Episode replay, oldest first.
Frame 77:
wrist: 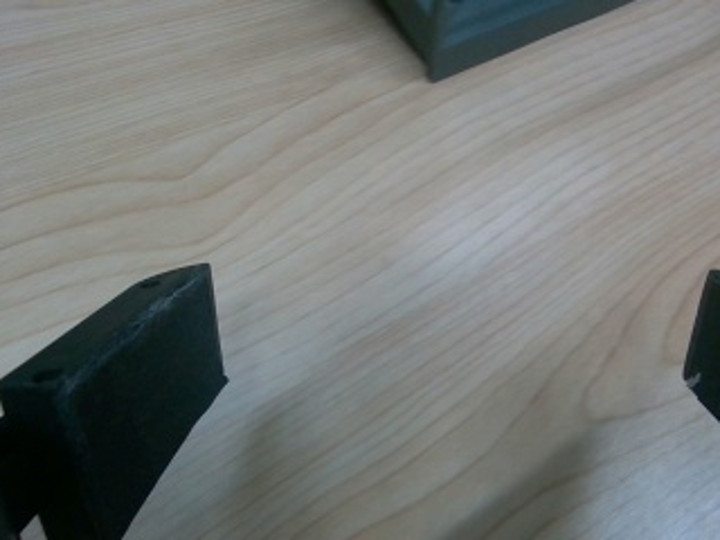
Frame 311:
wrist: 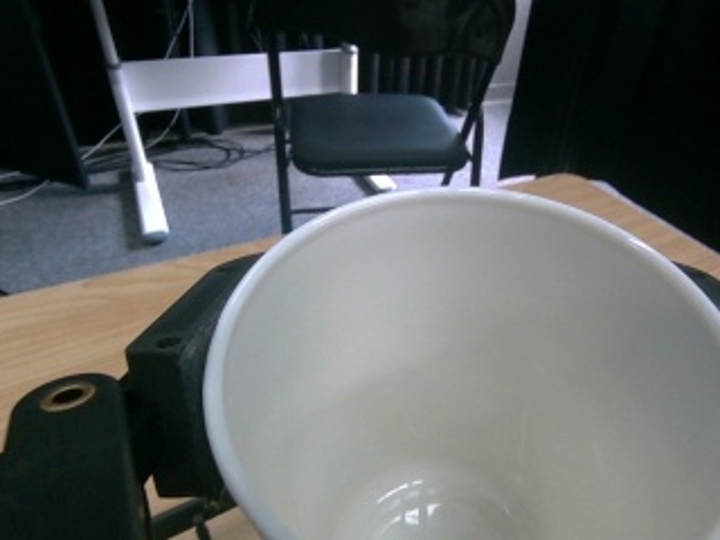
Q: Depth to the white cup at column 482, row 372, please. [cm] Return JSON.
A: {"answer_cm": 11.0}
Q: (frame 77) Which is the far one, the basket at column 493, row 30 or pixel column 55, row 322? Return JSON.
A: {"answer": "basket at column 493, row 30"}
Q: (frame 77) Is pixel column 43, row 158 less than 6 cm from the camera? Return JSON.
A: {"answer": false}
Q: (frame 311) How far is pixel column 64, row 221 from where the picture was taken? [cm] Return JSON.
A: {"answer_cm": 162.5}
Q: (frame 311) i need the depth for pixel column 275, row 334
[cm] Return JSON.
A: {"answer_cm": 8.6}
